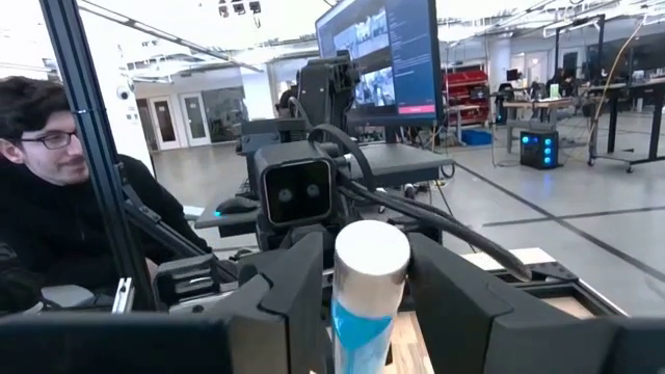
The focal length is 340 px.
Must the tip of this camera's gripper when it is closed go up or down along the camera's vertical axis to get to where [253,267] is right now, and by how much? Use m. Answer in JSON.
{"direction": "down", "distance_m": 0.024}

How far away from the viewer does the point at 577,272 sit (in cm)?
208.6

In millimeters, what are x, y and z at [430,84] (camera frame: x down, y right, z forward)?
(-247, 235, 806)

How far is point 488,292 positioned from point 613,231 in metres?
3.263

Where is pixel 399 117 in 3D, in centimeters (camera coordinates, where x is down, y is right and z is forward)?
(-19.6, 18.8, 94.7)

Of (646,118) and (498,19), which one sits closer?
(646,118)

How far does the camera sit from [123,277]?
560mm

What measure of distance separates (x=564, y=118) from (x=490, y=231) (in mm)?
3407

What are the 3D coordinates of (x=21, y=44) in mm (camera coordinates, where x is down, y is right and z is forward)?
(-1269, -2752, 2961)

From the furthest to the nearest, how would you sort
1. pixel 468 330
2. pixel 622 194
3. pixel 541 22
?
1. pixel 541 22
2. pixel 622 194
3. pixel 468 330

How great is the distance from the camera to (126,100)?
3142 mm

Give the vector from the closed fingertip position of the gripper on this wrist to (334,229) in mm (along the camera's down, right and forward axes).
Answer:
(11, -10, 129)

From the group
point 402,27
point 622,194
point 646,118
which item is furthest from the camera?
point 646,118

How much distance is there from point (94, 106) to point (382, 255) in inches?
22.42

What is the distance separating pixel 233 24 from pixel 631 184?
17.073 feet

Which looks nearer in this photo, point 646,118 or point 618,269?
point 618,269

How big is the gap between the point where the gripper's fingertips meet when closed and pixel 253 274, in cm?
9.3

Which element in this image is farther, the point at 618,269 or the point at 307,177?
the point at 618,269

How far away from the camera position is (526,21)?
16.714ft

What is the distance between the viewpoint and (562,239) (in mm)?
2513

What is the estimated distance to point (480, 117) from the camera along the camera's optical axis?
18.952 feet

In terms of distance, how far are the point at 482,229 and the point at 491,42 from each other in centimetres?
389.6

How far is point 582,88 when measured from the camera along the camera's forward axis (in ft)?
14.313

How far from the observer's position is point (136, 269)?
559 mm

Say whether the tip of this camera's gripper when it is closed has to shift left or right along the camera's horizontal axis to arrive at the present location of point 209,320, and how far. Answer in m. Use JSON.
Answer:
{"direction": "left", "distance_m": 0.023}

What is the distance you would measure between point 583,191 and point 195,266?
412.1 cm

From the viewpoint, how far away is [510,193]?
11.737ft
